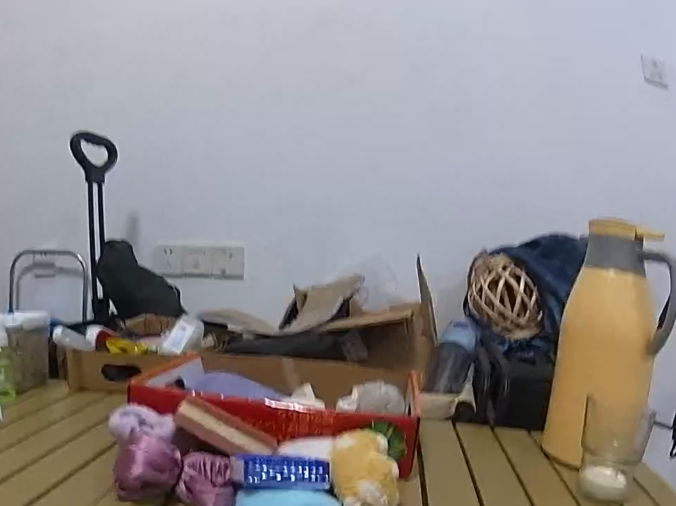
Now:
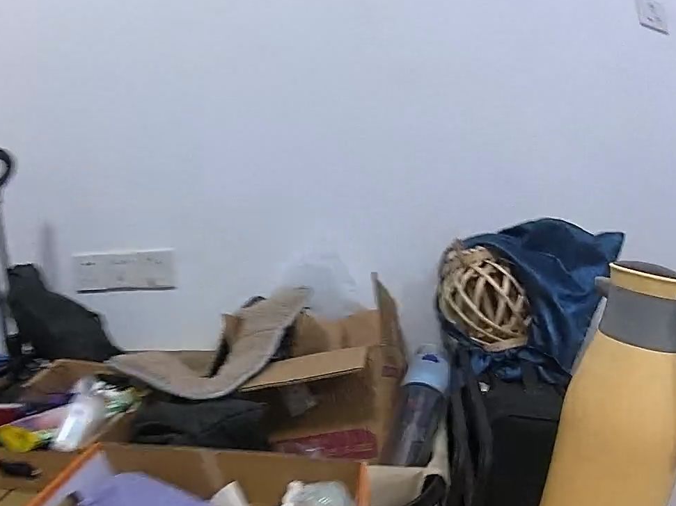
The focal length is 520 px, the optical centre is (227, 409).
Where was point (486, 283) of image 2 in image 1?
[506, 282]
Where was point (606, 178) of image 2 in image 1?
[610, 208]
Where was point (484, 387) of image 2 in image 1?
[503, 361]
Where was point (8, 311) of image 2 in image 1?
[96, 279]
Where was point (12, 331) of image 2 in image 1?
[99, 296]
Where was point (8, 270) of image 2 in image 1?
[103, 243]
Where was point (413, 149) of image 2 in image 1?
[451, 176]
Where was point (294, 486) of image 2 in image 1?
[358, 387]
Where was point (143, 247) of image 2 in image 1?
[219, 240]
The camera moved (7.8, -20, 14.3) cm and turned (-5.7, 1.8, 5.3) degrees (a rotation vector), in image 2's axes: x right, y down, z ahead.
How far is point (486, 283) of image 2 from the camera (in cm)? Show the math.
Same point in image 1: (506, 282)
Lens distortion: too large to triangulate
Depth by eye: about 82.5 cm
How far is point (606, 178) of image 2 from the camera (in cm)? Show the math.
Same point in image 1: (610, 208)
Lens distortion: too large to triangulate
Depth by eye: about 80.3 cm
